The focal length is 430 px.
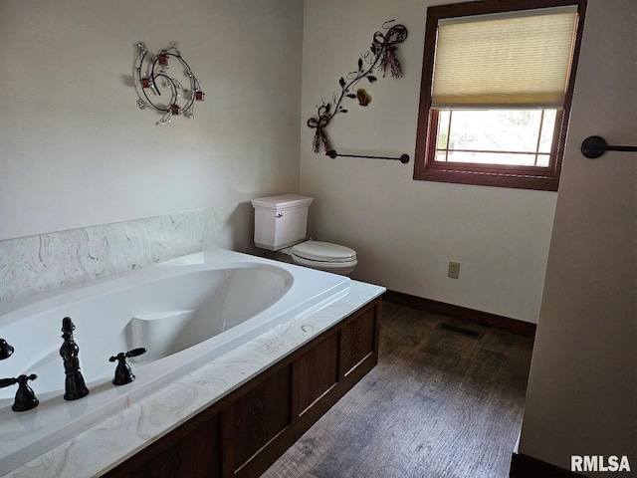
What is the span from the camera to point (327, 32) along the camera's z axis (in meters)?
3.18

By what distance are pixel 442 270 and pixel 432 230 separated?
0.29 metres

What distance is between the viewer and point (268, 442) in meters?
1.60

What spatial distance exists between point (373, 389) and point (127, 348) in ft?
3.95

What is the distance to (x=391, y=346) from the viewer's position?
2.62 m

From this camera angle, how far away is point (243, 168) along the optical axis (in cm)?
300

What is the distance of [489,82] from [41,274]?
104 inches

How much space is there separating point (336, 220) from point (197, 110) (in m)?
1.37

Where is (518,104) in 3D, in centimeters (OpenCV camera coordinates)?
(118, -80, 256)

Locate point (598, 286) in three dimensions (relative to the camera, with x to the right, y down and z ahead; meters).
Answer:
(0.91, 0.15, 1.41)

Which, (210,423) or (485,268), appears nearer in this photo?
(210,423)

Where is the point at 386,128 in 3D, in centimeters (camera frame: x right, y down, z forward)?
(48, -78, 306)

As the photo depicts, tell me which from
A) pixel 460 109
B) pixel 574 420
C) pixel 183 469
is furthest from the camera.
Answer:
pixel 460 109

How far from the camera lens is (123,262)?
7.57 ft

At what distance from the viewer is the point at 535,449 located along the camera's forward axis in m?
1.58

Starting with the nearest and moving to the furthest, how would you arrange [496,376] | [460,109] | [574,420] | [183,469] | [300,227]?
1. [183,469]
2. [574,420]
3. [496,376]
4. [460,109]
5. [300,227]

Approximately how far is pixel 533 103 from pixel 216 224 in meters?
2.08

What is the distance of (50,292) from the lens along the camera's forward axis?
198 cm

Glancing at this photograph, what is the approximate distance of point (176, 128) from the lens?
2484 mm

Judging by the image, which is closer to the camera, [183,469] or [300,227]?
[183,469]

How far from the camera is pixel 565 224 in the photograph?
4.69 ft

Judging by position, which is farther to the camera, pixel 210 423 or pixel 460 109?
pixel 460 109

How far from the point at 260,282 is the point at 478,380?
4.19 feet
